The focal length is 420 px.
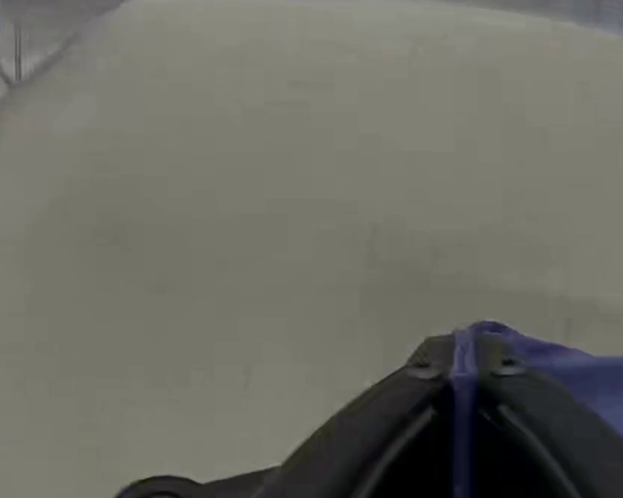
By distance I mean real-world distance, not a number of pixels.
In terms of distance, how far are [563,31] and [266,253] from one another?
0.859 meters

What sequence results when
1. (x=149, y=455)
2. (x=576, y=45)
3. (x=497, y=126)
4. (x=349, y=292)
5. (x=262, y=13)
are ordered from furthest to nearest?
(x=262, y=13), (x=576, y=45), (x=497, y=126), (x=349, y=292), (x=149, y=455)

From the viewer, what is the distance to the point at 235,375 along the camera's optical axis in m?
0.392

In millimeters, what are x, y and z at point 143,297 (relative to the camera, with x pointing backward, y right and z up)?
(-455, -184, -58)

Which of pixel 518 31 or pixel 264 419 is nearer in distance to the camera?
pixel 264 419

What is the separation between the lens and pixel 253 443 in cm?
35.2

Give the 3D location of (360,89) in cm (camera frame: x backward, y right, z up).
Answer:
(-66.0, 7.3, 25.8)

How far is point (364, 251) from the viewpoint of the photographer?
18.13 inches

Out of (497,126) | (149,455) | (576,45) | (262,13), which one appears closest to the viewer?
(149,455)

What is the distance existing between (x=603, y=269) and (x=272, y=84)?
58.2 centimetres

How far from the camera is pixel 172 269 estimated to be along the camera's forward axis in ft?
1.555

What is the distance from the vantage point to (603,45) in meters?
0.724

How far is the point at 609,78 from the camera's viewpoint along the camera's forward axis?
63.4 cm

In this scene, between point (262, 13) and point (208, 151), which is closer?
point (208, 151)

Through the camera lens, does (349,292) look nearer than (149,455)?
No

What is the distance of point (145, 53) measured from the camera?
2.716 feet

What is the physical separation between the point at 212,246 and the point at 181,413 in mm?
188

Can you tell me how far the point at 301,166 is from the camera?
55.5 cm

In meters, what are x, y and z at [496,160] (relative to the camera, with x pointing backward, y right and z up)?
(-0.523, 0.246, 0.116)

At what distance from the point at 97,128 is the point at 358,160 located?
452 mm

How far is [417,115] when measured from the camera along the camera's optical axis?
0.602m

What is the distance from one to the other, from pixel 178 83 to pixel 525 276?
0.654m

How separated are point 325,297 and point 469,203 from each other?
0.208 meters
